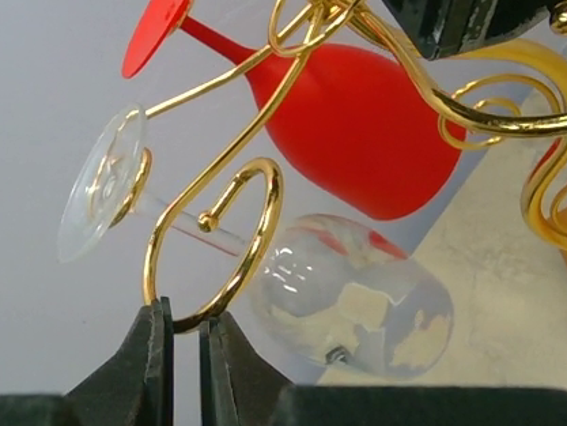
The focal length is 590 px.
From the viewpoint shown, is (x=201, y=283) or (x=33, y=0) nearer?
(x=33, y=0)

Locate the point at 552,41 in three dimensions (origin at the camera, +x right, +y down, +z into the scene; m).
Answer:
(0.235, -0.152, 0.556)

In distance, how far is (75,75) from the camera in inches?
16.88

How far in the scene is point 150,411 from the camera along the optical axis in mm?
76

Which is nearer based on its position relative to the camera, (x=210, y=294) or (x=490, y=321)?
(x=490, y=321)

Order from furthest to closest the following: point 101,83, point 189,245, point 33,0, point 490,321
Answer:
point 189,245 > point 490,321 > point 101,83 > point 33,0

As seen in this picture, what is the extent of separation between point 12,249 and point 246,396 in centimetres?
42.7

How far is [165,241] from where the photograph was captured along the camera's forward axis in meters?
0.51

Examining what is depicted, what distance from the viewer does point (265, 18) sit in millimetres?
475

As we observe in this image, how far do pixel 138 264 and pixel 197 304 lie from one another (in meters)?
0.07

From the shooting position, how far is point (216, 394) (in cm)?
8.6

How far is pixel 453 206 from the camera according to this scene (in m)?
0.55

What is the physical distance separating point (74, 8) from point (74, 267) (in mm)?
207

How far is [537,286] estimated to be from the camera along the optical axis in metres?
0.46

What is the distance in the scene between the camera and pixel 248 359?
0.336 feet

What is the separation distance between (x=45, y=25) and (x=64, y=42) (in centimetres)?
1.8

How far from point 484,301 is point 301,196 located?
0.17 m

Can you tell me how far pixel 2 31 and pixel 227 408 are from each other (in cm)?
40.8

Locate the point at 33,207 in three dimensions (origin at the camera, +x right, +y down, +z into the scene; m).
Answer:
(-0.200, -0.004, 0.449)

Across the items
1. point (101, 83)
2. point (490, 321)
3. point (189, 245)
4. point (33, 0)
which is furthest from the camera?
point (189, 245)

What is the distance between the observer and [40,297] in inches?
18.71

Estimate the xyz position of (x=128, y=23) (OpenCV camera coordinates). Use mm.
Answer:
(-118, -143, 432)
